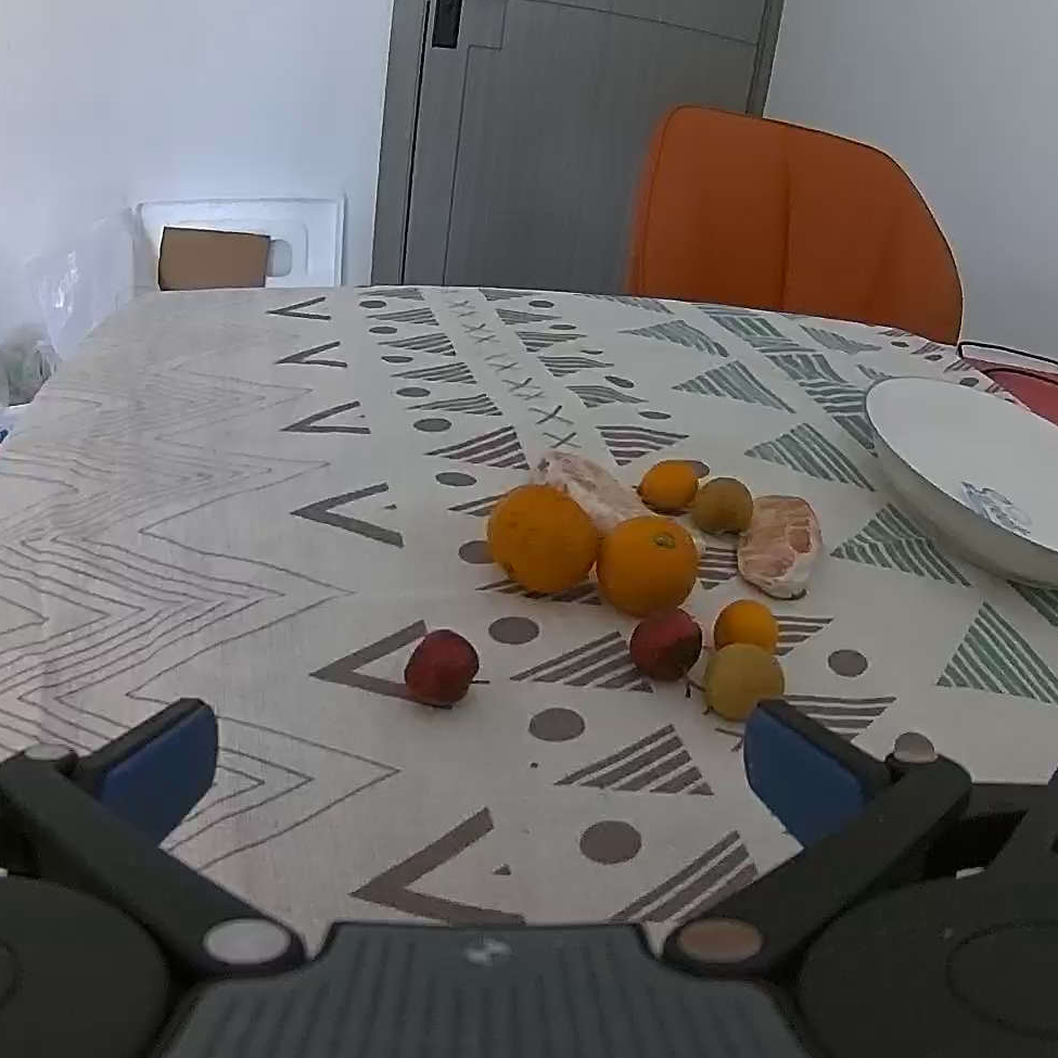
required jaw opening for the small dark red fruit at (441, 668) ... 0.021 m
